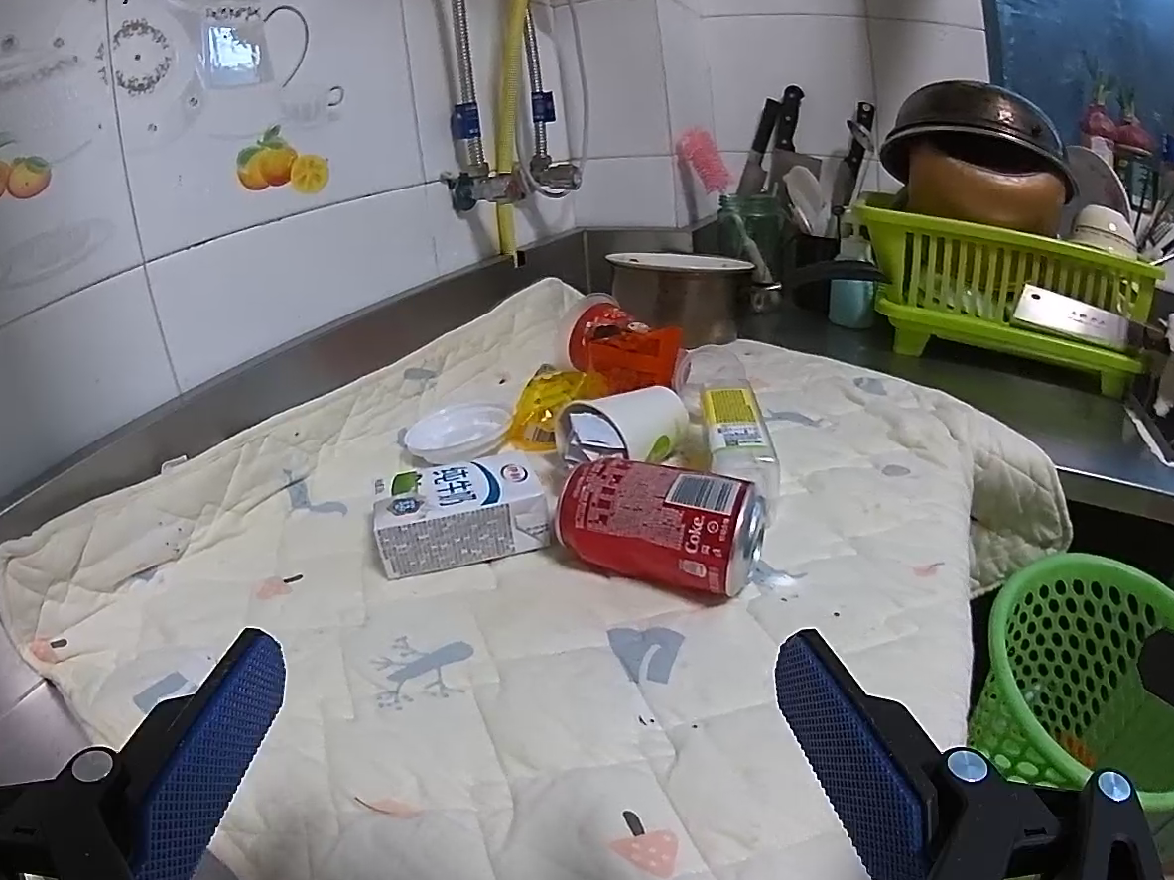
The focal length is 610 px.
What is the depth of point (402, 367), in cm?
59.2
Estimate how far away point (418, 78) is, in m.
0.556
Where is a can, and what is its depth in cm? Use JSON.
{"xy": [692, 531], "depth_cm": 31.1}
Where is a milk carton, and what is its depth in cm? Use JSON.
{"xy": [438, 517], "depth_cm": 36.6}
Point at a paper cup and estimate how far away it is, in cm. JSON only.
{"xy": [642, 424], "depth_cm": 42.6}
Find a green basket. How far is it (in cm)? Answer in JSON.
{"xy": [957, 276], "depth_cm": 56.4}
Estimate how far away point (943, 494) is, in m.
0.385
